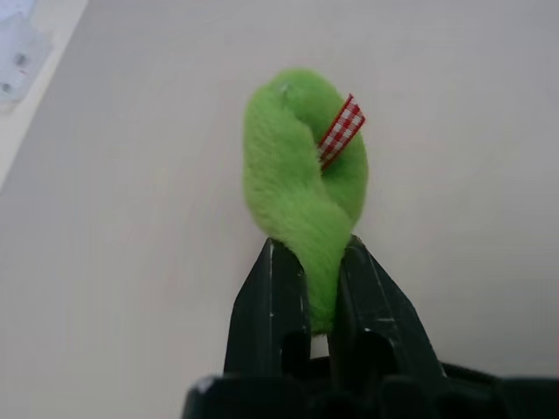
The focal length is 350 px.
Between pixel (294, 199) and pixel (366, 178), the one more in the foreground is pixel (294, 199).
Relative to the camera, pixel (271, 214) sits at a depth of 3.1in.
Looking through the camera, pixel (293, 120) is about 3.2in away.
